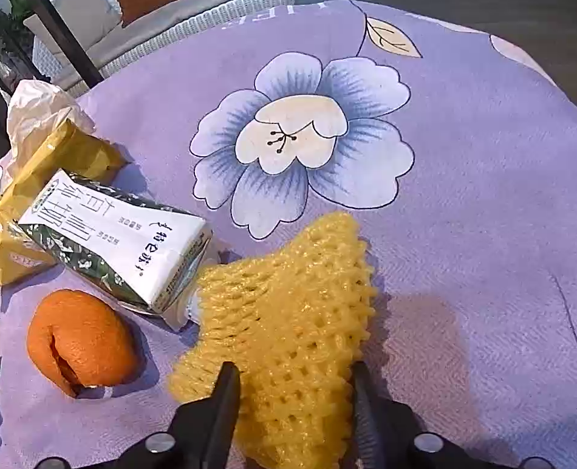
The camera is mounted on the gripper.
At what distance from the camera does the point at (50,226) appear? ~6.5 in.
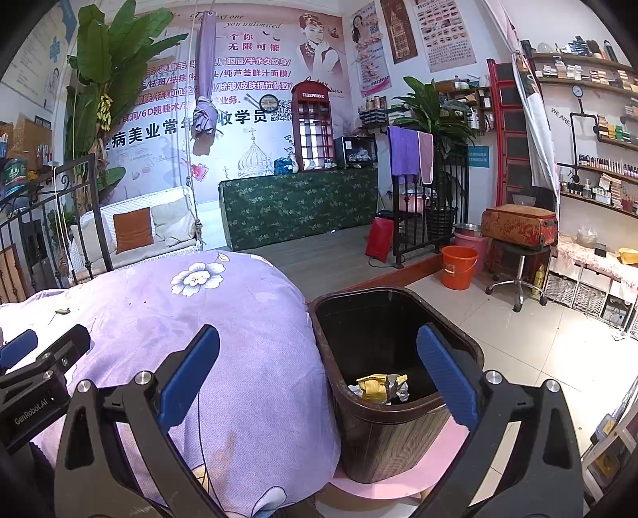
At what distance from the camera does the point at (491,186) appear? ~69.8 in.
